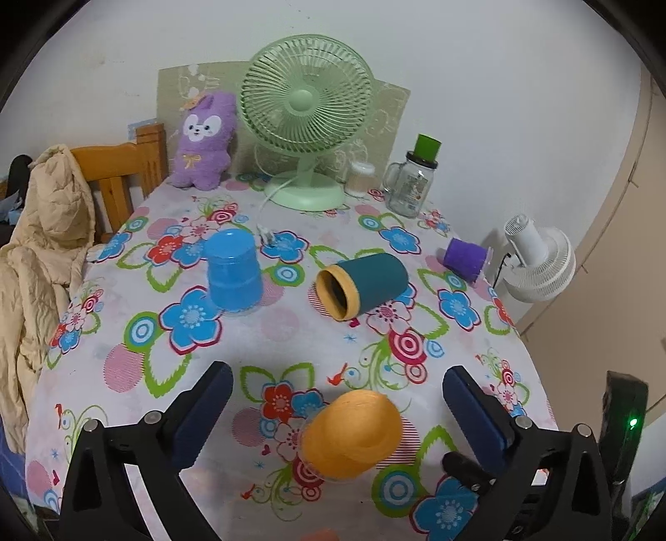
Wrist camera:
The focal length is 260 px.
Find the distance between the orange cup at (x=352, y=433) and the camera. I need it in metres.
approx. 0.14m
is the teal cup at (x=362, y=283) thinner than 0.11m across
yes
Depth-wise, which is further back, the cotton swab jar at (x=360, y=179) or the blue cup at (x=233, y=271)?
the cotton swab jar
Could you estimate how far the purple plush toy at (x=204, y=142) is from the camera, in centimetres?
approx. 41cm
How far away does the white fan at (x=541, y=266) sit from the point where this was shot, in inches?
approx. 24in
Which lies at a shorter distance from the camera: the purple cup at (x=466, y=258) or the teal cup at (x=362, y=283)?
the teal cup
